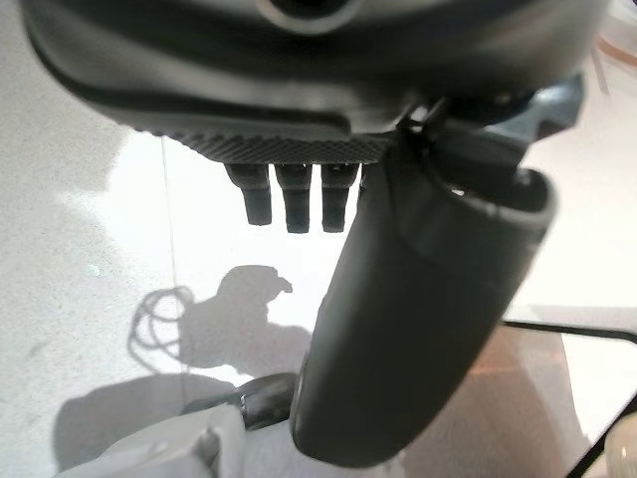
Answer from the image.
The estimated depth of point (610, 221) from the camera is 80.4 cm.
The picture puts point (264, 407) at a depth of 47.2 cm.
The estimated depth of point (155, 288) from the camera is 51.8 cm.
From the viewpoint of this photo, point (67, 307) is 48.1 cm away.
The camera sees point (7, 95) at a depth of 57.2 cm.
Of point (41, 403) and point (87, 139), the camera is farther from point (87, 139).
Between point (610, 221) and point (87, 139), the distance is 117.2 cm.
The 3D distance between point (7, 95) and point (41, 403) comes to 53.2 cm.
